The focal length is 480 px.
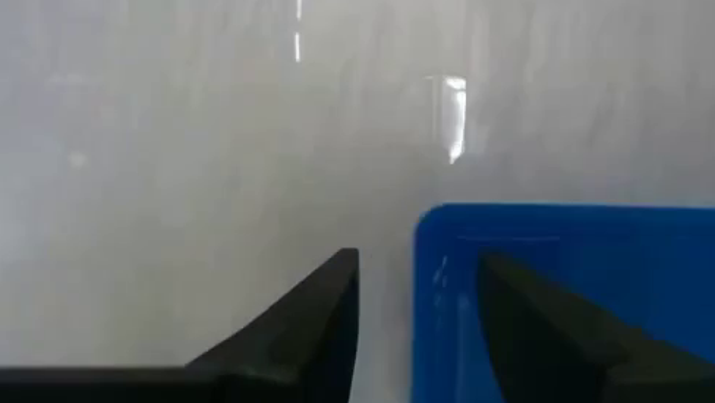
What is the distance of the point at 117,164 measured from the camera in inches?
7.37

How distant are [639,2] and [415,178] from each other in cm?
10.5

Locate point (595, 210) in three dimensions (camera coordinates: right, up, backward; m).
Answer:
(0.088, -0.003, -0.171)

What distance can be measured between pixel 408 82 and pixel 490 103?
0.032 m

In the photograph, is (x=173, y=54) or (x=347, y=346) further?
(x=173, y=54)

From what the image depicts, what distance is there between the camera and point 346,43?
17.7 cm

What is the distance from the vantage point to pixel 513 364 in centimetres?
8.4

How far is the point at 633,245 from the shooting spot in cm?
17.1

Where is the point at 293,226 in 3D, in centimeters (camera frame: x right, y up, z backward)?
(-2.4, -0.9, -18.3)

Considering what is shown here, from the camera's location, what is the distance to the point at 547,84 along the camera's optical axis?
0.172 metres

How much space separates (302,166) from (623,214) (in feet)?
0.396

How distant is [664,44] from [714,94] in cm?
2.6

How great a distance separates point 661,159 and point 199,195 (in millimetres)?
175

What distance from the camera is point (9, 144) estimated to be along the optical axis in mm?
190

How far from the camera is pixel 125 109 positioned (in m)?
0.185

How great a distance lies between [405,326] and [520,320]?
10.6 cm

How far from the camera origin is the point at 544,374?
73 mm

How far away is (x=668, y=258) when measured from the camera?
17.0cm

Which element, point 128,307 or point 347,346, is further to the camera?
point 128,307

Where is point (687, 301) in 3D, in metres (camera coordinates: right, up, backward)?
(0.123, -0.037, -0.171)

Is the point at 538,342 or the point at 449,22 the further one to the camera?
the point at 449,22
